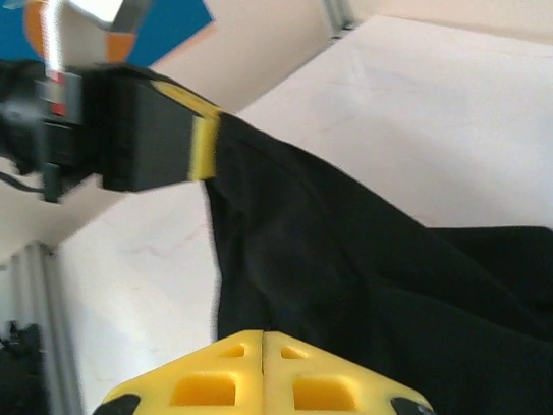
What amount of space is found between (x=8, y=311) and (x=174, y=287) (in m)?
0.31

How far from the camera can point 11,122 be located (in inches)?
7.95

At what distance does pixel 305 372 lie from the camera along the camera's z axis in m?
0.07

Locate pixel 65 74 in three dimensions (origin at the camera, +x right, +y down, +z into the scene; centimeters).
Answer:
(-9.4, -5.9, 17.4)

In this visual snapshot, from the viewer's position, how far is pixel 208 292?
461 millimetres

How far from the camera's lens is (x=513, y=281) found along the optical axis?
29.3cm

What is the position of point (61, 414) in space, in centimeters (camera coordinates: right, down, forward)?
(-23.6, 22.8, 42.6)

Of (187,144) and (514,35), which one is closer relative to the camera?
(187,144)

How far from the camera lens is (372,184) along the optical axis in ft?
1.55

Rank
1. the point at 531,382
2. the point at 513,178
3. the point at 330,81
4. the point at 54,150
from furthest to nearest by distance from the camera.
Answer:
the point at 330,81 → the point at 513,178 → the point at 531,382 → the point at 54,150

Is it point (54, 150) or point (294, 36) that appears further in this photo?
point (294, 36)

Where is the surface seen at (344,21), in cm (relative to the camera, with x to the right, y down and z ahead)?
(13.7, -37.3, 80.7)

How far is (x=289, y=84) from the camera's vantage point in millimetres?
702

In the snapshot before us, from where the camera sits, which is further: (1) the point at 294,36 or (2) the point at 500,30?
(1) the point at 294,36

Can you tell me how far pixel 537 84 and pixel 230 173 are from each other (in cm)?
43.6

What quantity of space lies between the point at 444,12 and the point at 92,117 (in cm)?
60.2

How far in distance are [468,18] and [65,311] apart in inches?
27.94

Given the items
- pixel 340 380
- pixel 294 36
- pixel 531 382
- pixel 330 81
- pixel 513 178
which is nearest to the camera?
pixel 340 380

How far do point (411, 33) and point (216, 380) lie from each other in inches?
27.43

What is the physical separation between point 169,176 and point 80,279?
17.44 inches

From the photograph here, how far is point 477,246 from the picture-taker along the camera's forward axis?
1.032 feet

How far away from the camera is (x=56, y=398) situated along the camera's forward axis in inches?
17.44

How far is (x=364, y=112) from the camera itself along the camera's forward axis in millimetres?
567
